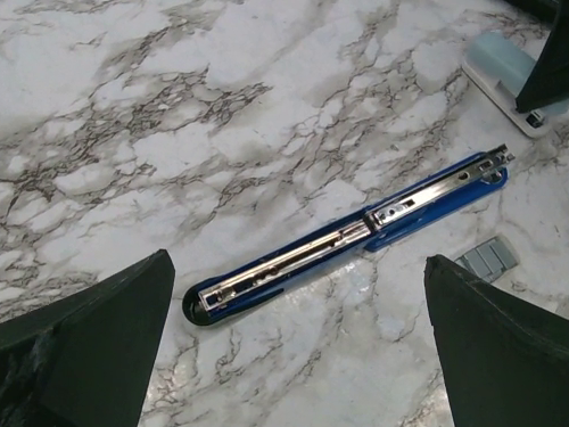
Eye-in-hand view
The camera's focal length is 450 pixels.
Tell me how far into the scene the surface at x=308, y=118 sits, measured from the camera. 14.9 inches
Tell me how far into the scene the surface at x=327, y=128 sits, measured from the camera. 14.8 inches
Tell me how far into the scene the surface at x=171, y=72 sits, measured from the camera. 15.0 inches
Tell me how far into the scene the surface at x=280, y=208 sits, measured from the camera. 13.5 inches
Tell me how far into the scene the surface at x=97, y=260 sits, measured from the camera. 12.2 inches
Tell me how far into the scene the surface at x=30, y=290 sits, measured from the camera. 11.7 inches
